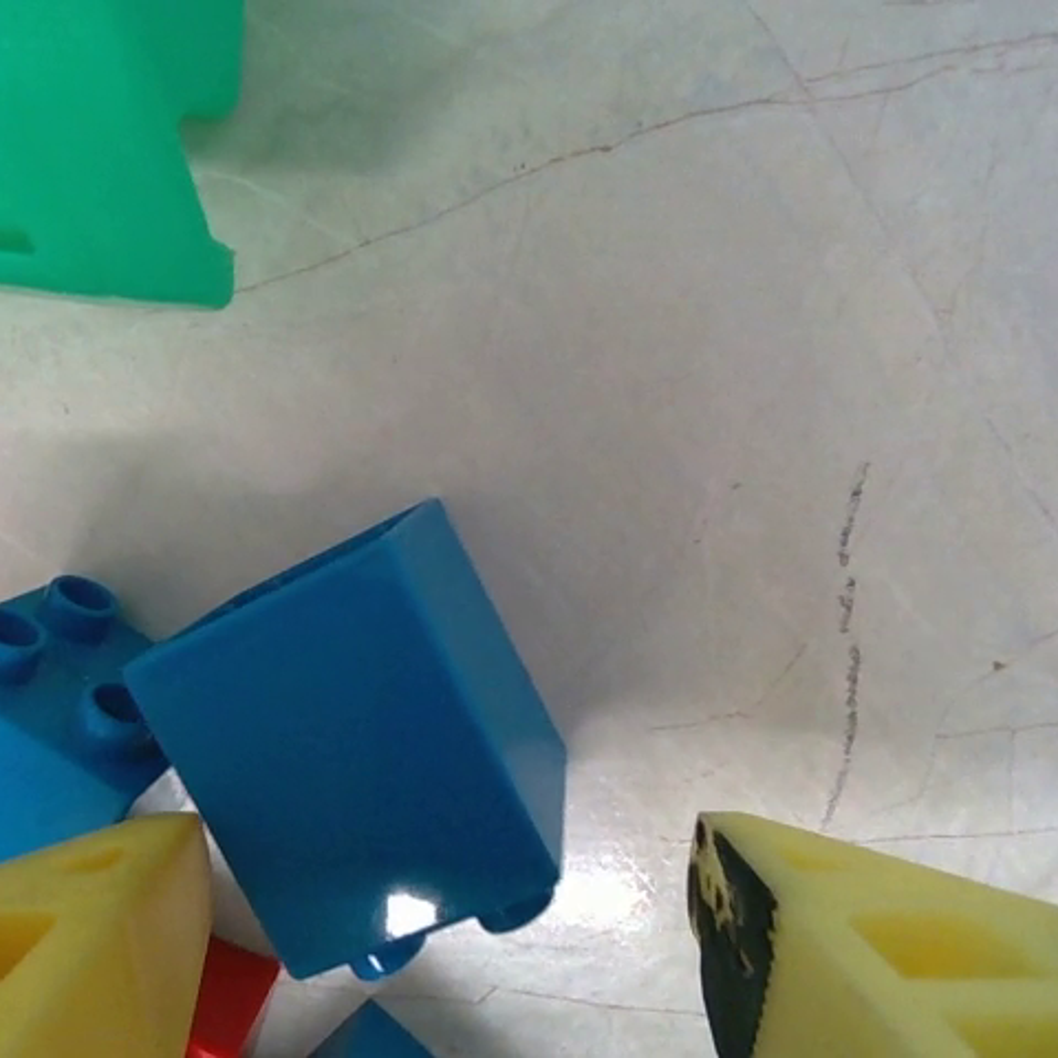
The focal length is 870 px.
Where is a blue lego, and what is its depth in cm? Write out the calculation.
Position in the image: (353, 728)
Edges: (277, 578), (451, 923)
Span in pixels = sqrt((451 - 277)^2 + (923 - 578)^2) = 386 px
Actual span ≈ 4.0 cm
Distance from the camera = focal length * actual span / span in pixels = 870 * 4.0 / 386 = 9.0 cm
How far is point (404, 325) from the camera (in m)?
0.108
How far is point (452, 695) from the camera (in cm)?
8.4
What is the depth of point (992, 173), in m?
0.095
